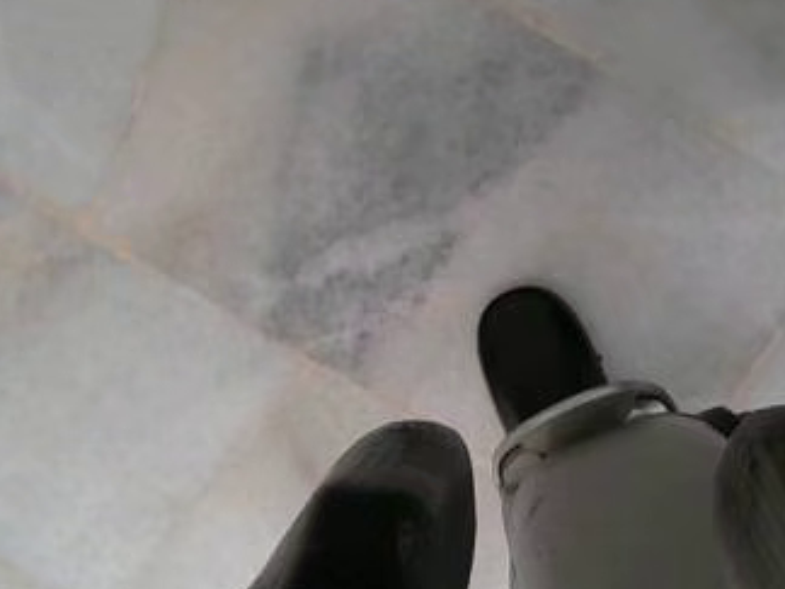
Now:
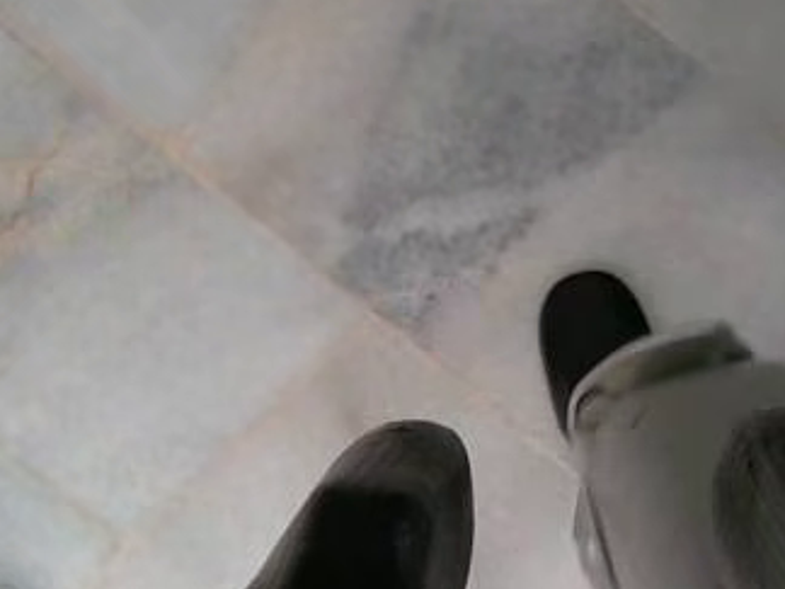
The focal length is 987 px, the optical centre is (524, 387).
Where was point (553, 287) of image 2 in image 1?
[485, 308]
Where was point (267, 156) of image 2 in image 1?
[180, 218]
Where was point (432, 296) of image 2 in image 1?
[365, 334]
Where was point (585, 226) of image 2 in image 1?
[505, 243]
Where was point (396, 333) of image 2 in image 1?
[335, 375]
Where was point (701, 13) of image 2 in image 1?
[589, 13]
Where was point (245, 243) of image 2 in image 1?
[172, 308]
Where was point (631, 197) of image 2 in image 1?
[547, 208]
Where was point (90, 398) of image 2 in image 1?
[45, 481]
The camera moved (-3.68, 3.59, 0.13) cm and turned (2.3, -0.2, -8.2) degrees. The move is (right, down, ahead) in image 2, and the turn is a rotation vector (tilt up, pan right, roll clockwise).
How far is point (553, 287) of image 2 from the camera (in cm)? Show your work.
In image 1: (485, 308)
Lens distortion: small
Without the rotation = (485, 308) rotated by (-2.3, 0.2, 8.2) degrees = (497, 343)
Disparity in x = 497 - 553 = -56 px
Pixels from centre = 497 - 524 = -27 px
Depth = (focal length * move right - pixels from centre * move ahead) / disparity = (987 * (-3.68) - (-27) * 0.13) / (-56) = (-3632.16 - (-3.51)) / (-56) = -3628.65 / (-56) = 64.8 cm
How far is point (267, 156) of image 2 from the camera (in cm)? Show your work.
In image 1: (180, 218)
Lens distortion: small
Without the rotation = (180, 218) rotated by (-2.3, 0.2, 8.2) degrees = (211, 212)
Disparity in x = 211 - 267 = -56 px
Pixels from centre = 211 - 524 = -313 px
Depth = (focal length * move right - pixels from centre * move ahead) / disparity = (987 * (-3.68) - (-313) * 0.13) / (-56) = (-3632.16 - (-40.69)) / (-56) = -3591.47 / (-56) = 64.1 cm
